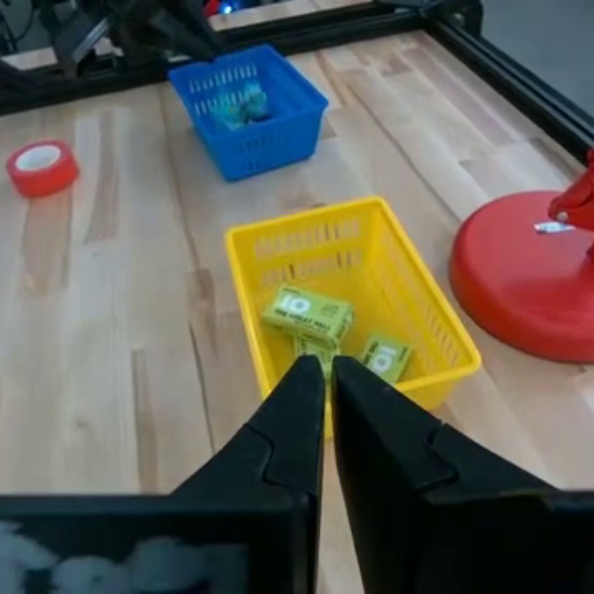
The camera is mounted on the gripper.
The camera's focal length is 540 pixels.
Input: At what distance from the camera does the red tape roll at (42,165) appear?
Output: The red tape roll at (42,165) is at a depth of 49.3 cm.
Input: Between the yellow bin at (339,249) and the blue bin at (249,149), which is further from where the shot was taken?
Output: Comparing the blue bin at (249,149) with the yellow bin at (339,249), the object at greater depth is the blue bin.
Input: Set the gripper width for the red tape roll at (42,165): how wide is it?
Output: The red tape roll at (42,165) has a width of 5.9 cm.
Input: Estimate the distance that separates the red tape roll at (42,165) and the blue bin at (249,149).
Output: As the crow flies, the red tape roll at (42,165) to the blue bin at (249,149) is 19.7 cm.
